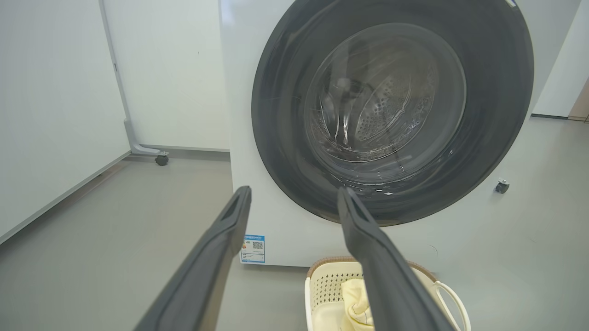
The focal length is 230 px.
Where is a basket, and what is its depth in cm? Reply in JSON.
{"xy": [322, 285], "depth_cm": 52.3}
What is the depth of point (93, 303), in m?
0.530
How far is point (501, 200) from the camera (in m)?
1.033
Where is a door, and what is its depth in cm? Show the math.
Position in the image: (285, 92)
Opposite edges: (251, 113), (525, 113)
Apparent size = 525 - 251 = 274 px
Physical size ≈ 47.3 cm
Distance = focal length × physical size / apparent size = 230 × 47.3 / 274 = 39.7 cm
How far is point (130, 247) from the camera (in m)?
0.692
